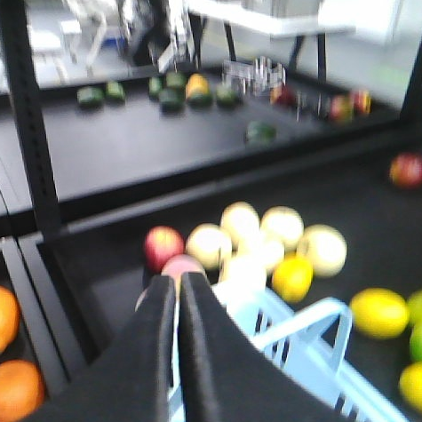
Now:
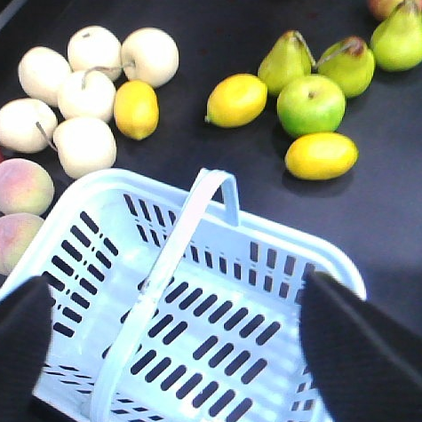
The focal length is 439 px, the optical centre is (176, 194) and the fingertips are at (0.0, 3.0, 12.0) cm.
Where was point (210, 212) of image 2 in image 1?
[316, 349]
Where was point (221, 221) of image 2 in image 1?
[323, 362]
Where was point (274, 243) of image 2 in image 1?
[360, 404]
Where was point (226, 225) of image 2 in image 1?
[326, 367]
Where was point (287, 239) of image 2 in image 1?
[374, 406]
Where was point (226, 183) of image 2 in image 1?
[343, 321]
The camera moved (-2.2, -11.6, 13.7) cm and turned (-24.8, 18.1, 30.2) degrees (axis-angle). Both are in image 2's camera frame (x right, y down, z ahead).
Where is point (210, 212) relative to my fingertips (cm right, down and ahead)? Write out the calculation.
In image 1: (316, 349)
Lens distortion: small
Corrected for the turn = (316, 349) rotated by (24.8, -18.1, -30.2) degrees = (181, 108)
Shift in y = 108 - 212 = -104 px
Pixels from centre = 108 - 194 = -86 px
Depth = (focal length * move down - pixels from centre * move ahead) / shift = (439 * (-11.6) - (-86) * 13.7) / (-104) = (-5092.4 - (-1178.2)) / (-104) = -3914.2 / (-104) = 37.6 cm
Right of the camera = (x - centre x) * depth / focal length = (210 - 176) * 37.6 / 439 = 2.9 cm
Down from the camera = (y - centre y) * depth / focal length = (212 - 194) * 37.6 / 439 = 1.5 cm
Offset = (right, down, depth) - fingertips = (2.9, 1.5, 37.6) - (0.0, 3.0, 12.0) = (2.9, -1.5, 25.6) cm
Would closing now pinch that exact spot? no
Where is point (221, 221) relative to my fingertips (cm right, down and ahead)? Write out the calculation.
In image 1: (323, 362)
Lens distortion: small
Corrected for the turn = (323, 362) rotated by (24.8, -18.1, -30.2) degrees = (191, 115)
Shift in y = 115 - 221 = -106 px
Pixels from centre = 115 - 194 = -79 px
Depth = (focal length * move down - pixels from centre * move ahead) / shift = (439 * (-11.6) - (-79) * 13.7) / (-106) = (-5092.4 - (-1082.3)) / (-106) = -4010.1 / (-106) = 37.8 cm
Right of the camera = (x - centre x) * depth / focal length = (221 - 176) * 37.8 / 439 = 3.9 cm
Down from the camera = (y - centre y) * depth / focal length = (221 - 194) * 37.8 / 439 = 2.3 cm
Offset = (right, down, depth) - fingertips = (3.9, 2.3, 37.8) - (0.0, 3.0, 12.0) = (3.9, -0.7, 25.8) cm
Would closing now pinch that exact spot? no
